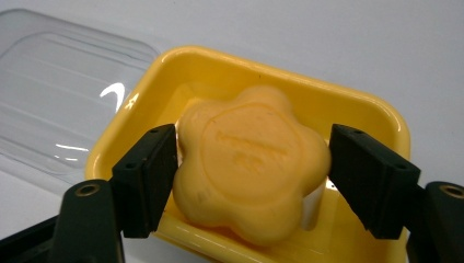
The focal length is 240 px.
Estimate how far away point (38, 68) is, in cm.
17.0
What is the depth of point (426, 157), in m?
0.139
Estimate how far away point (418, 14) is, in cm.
19.7
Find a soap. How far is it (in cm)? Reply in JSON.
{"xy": [255, 166], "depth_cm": 8.8}
